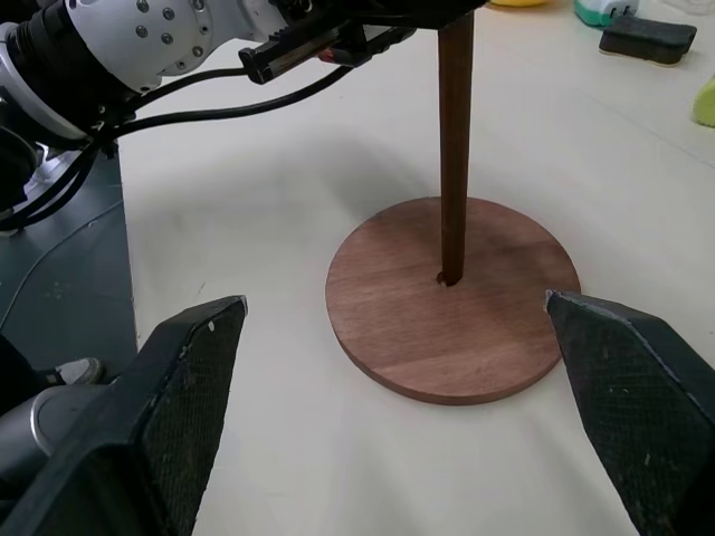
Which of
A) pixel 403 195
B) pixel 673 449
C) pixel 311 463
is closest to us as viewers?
pixel 673 449

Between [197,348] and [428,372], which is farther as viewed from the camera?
[428,372]

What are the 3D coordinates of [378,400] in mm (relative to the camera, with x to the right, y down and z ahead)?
(13, 67, 223)

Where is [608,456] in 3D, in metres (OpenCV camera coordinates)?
(0.046, 0.034, 0.078)

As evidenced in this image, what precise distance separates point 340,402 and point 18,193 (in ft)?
0.689

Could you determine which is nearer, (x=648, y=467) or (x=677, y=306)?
(x=648, y=467)

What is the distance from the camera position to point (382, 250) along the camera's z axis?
0.896 ft

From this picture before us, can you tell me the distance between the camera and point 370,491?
0.644 feet

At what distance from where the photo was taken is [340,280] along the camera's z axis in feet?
0.864

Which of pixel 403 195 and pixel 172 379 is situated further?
pixel 403 195

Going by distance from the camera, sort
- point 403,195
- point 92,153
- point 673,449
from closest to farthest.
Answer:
1. point 673,449
2. point 92,153
3. point 403,195

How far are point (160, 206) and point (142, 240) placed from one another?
3.6 cm

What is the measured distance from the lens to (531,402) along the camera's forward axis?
0.698 ft

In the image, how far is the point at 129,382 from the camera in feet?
0.208

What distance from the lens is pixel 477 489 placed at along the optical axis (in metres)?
0.192

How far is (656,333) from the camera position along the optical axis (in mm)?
72

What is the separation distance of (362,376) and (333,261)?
7.6cm

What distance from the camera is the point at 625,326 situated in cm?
7.5

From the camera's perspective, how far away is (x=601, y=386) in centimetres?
8.0

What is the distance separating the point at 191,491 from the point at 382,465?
5.92 inches

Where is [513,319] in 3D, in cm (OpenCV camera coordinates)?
(8.6, 2.8, 23.2)

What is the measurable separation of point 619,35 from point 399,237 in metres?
0.310
